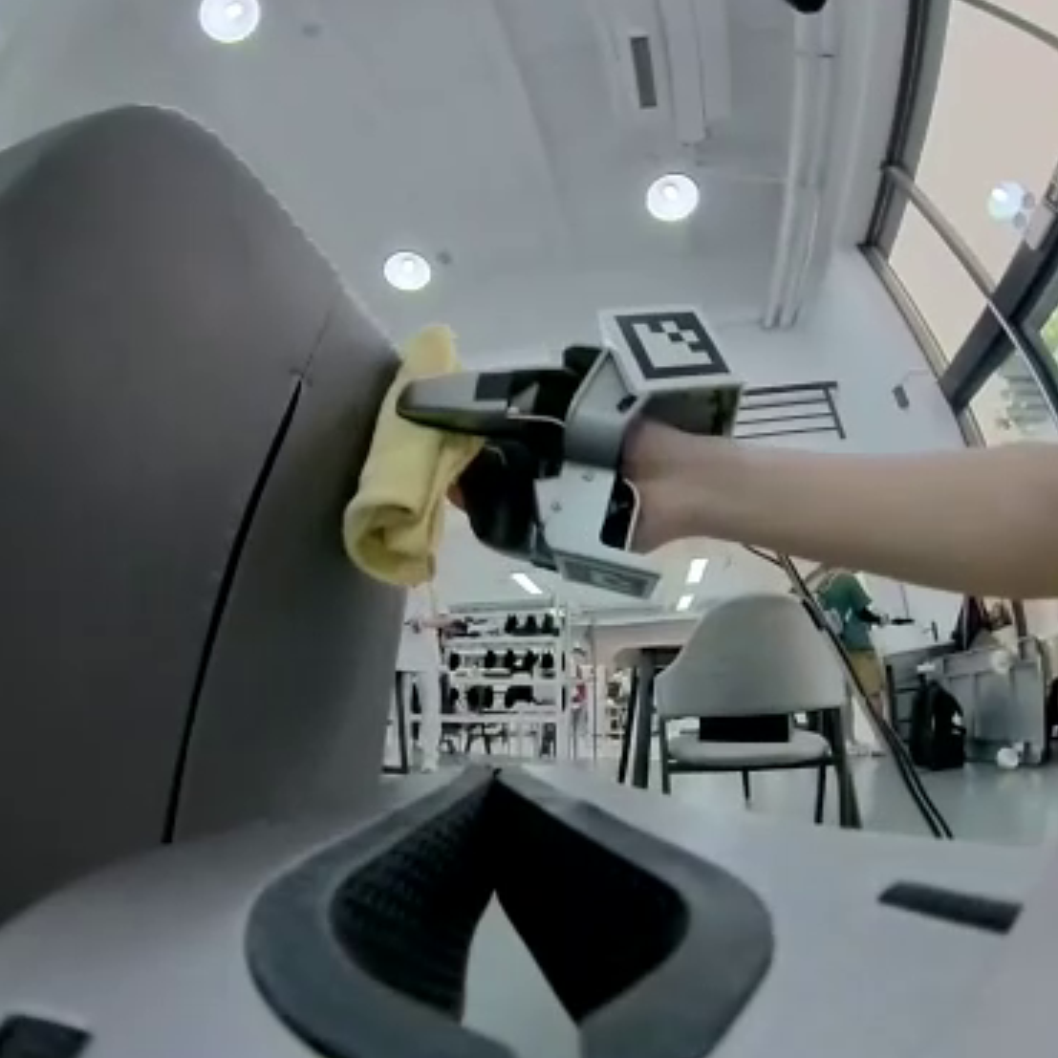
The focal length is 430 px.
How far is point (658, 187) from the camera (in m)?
3.279
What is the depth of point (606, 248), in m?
4.783
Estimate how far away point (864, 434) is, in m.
3.569
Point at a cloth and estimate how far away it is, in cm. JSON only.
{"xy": [397, 508], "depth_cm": 24.2}
